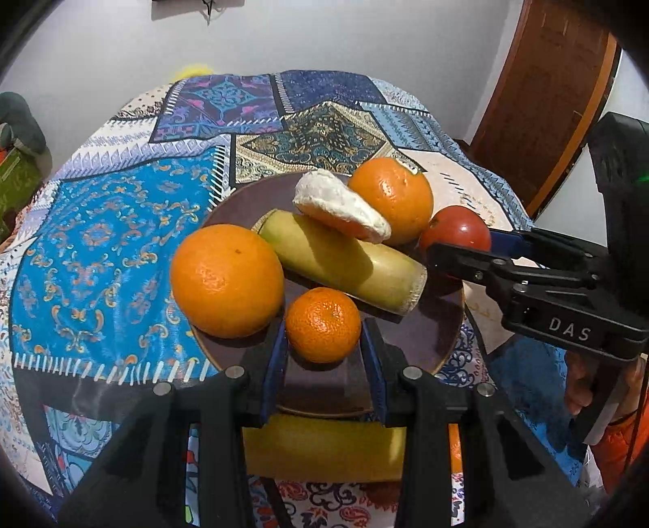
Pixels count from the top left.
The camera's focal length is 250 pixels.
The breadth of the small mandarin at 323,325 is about 3.5 centimeters.
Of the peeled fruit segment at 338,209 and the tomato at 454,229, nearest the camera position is the peeled fruit segment.
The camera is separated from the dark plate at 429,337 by 14.8 centimeters.
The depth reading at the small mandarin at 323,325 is 10.5 centimeters.
